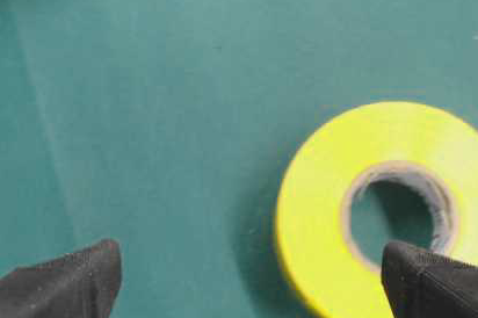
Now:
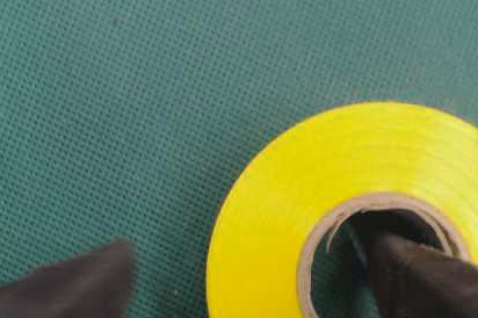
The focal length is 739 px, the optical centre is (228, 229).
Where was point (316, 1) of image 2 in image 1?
[347, 46]
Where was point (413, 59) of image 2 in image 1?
[414, 87]
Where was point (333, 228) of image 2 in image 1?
[359, 188]
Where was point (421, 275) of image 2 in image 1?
on the gripper
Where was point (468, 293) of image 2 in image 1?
on the gripper
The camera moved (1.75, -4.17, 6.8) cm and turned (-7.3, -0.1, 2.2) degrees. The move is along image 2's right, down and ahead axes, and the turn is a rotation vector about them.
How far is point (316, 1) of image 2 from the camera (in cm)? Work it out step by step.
Same point in image 1: (347, 46)
Lens distortion: small
Without the rotation = (347, 46) rotated by (7.3, 0.1, -2.2) degrees = (344, -63)
Parallax in y = -63 − 1 = -64 px
Pixels from centre = -63 − 229 = -292 px
Depth = (focal length × move down − pixels from centre × move ahead) / parallax = (739 × (-4.17) − (-292) × 6.8) / (-64) = (-3081.63 − (-1985.6)) / (-64) = -1096.03 / (-64) = 17.1 cm
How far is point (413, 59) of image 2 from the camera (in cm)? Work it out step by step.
Same point in image 1: (414, 87)
Lens distortion: small
Without the rotation = (414, 87) rotated by (7.3, 0.1, -2.2) degrees = (414, -21)
Parallax in y = -21 − 59 = -80 px
Pixels from centre = -21 − 229 = -250 px
Depth = (focal length × move down − pixels from centre × move ahead) / parallax = (739 × (-4.17) − (-250) × 6.8) / (-80) = (-3081.63 − (-1700)) / (-80) = -1381.63 / (-80) = 17.3 cm
